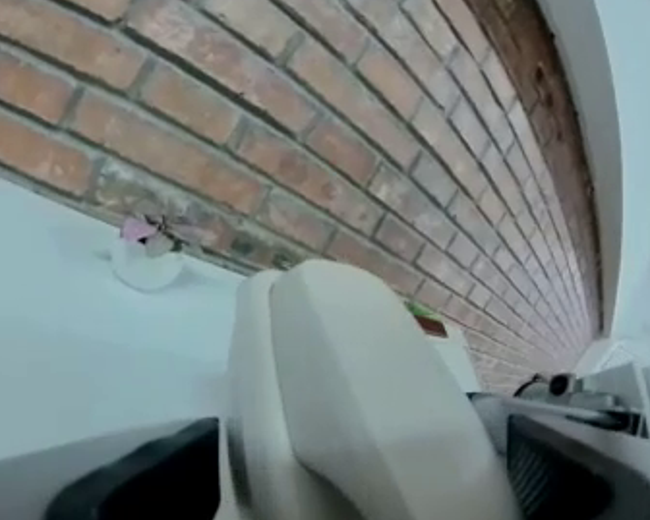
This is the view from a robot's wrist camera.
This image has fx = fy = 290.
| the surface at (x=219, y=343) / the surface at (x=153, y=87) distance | 0.261 meters |
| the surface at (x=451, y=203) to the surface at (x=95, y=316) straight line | 0.520 meters |
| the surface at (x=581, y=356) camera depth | 2.105 meters |
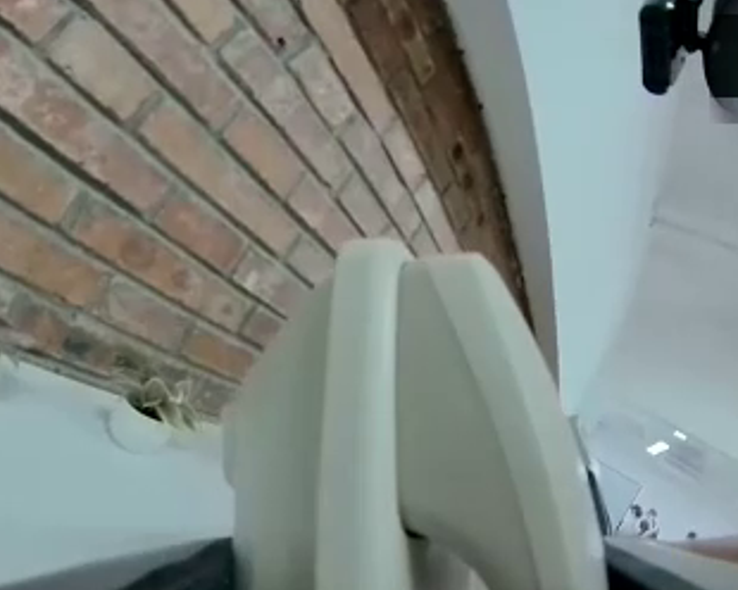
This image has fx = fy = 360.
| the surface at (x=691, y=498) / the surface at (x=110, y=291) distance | 5.703 meters |
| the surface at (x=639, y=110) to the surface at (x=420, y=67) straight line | 0.950 meters |
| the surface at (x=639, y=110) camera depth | 0.972 meters |
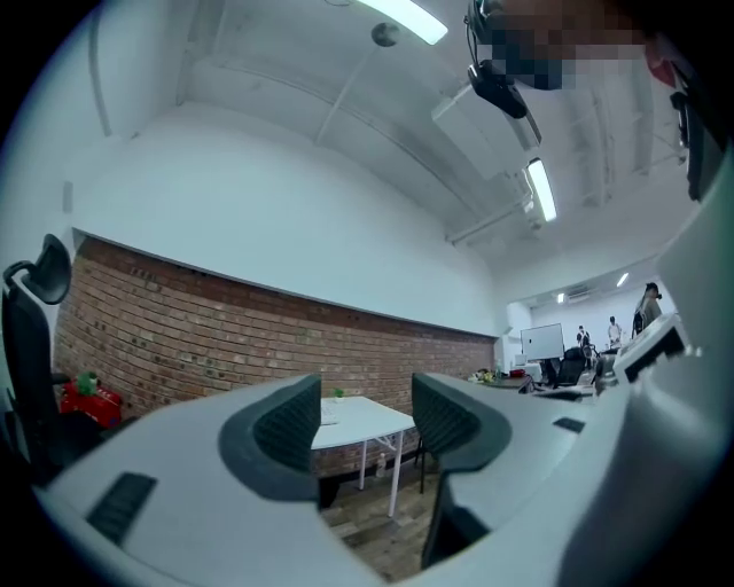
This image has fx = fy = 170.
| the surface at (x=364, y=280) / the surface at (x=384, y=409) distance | 0.918 meters |
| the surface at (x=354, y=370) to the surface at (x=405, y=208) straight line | 1.876 meters |
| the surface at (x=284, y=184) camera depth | 1.173 meters |
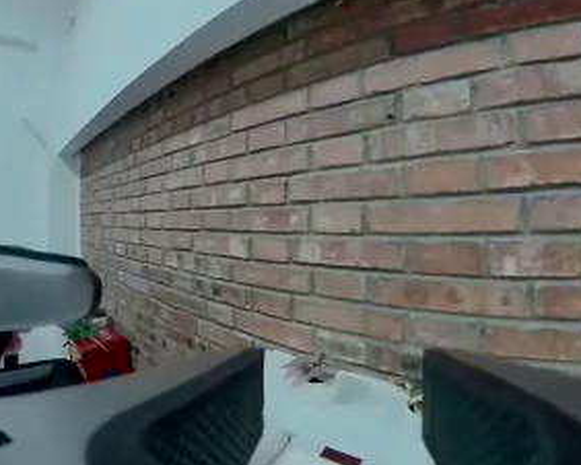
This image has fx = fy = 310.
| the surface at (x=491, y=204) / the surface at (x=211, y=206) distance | 0.624 meters |
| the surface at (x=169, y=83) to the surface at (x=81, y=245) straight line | 1.325 meters |
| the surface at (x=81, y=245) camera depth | 1.756 meters |
